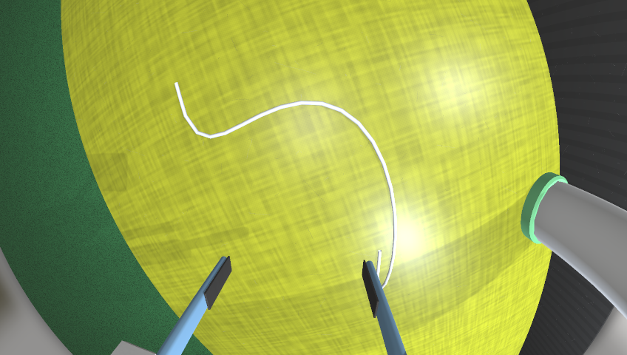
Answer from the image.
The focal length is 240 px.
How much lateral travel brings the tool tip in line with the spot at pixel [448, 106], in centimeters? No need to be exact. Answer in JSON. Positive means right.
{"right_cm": 13}
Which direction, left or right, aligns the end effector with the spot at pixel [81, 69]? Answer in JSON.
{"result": "left"}
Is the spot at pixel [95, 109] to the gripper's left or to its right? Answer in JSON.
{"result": "left"}
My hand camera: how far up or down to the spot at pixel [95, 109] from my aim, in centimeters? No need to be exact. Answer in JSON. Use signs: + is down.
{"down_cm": -10}
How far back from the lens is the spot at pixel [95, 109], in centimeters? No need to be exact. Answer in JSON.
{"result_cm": 18}
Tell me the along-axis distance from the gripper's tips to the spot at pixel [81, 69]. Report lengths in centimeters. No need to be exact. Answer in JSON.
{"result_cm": 8}
